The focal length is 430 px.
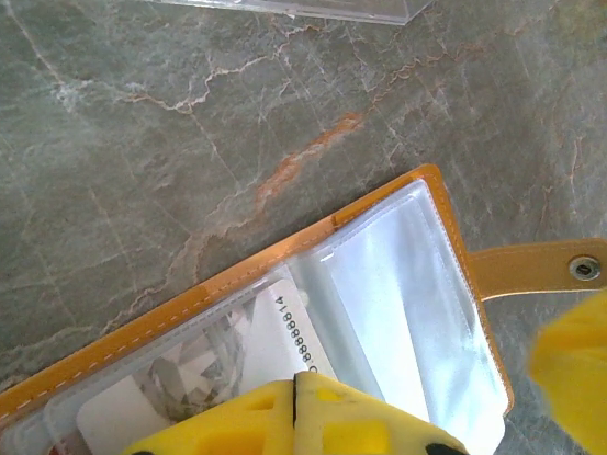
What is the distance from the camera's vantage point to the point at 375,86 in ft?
0.509

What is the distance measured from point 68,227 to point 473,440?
0.147 m

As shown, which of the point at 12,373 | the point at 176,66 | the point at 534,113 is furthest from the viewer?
the point at 534,113

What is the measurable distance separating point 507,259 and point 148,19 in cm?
14.0

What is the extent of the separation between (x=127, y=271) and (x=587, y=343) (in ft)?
0.383

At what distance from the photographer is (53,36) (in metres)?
0.087

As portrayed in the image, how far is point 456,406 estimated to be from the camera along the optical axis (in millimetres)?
147

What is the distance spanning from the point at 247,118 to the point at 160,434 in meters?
0.079

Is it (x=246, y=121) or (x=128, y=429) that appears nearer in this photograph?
(x=128, y=429)

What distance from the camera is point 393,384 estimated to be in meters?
0.128

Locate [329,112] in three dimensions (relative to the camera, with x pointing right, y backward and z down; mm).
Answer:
(8, -137, -36)

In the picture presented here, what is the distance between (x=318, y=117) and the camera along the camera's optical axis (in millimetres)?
134

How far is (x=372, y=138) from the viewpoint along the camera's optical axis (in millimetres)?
150

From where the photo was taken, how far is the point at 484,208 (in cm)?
19.5

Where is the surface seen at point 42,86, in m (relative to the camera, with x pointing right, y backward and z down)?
(-0.052, -0.084, -0.028)

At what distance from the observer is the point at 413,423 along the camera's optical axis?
0.224ft

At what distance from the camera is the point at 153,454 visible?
0.061 metres

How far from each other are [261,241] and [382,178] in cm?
5.7

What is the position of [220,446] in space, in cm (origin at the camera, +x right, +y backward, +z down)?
(-1.4, -6.9, 3.6)

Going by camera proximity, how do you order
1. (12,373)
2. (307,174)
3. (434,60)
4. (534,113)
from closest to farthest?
(12,373)
(307,174)
(434,60)
(534,113)

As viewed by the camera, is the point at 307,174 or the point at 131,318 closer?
the point at 131,318

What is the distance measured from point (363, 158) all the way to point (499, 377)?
0.333 feet

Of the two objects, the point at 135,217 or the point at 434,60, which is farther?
the point at 434,60
